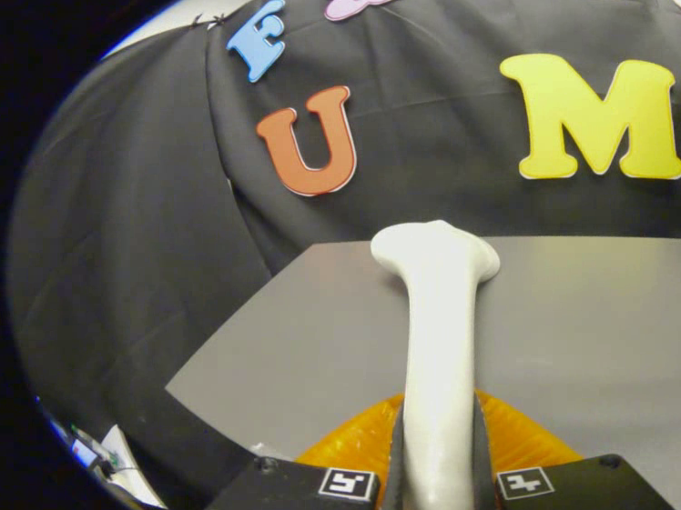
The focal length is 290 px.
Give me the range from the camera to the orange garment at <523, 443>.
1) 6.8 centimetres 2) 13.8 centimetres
1
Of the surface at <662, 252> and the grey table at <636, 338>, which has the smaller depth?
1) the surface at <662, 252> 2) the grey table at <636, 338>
2
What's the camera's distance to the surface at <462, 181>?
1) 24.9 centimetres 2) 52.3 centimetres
2
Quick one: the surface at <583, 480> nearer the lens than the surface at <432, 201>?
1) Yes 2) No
1
